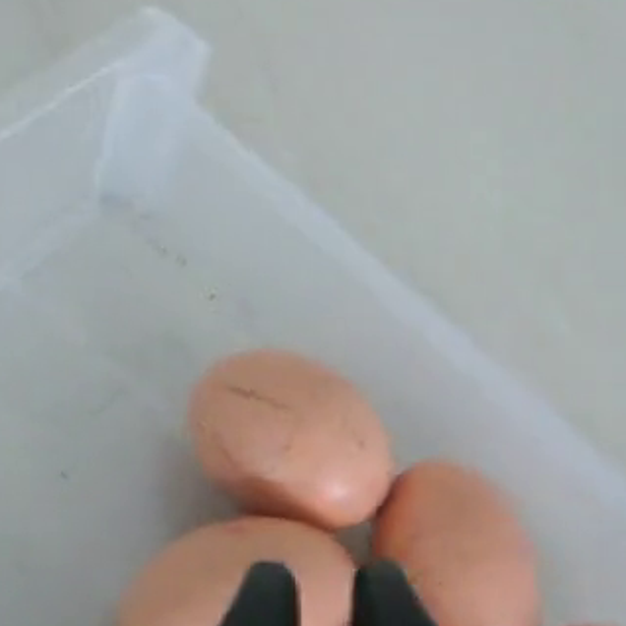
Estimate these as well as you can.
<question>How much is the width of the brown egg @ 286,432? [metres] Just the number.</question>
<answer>0.054</answer>
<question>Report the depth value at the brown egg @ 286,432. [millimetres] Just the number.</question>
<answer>245</answer>
